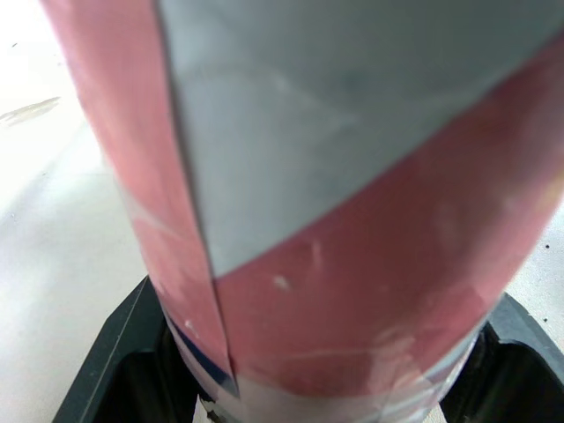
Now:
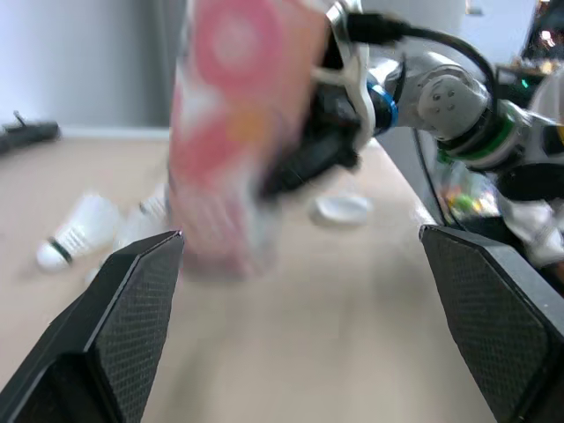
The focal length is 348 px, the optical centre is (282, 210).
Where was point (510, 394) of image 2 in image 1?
on the gripper
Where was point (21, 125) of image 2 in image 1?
out of view
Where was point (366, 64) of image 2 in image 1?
out of view
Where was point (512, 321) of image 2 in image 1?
on the gripper
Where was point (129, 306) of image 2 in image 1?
on the gripper
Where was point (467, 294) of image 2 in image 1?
on the gripper
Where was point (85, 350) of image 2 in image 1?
on the gripper
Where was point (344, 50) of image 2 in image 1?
out of view
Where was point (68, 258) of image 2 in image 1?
out of view
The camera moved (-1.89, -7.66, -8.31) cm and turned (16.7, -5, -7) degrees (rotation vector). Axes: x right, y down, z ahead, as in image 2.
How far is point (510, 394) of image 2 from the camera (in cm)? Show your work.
Match in image 1: it moves with the camera, so can't triangulate
Depth ≈ 6.4 cm
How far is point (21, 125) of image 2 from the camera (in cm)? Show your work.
Match in image 1: out of view, so can't triangulate
Depth ≈ 71.2 cm
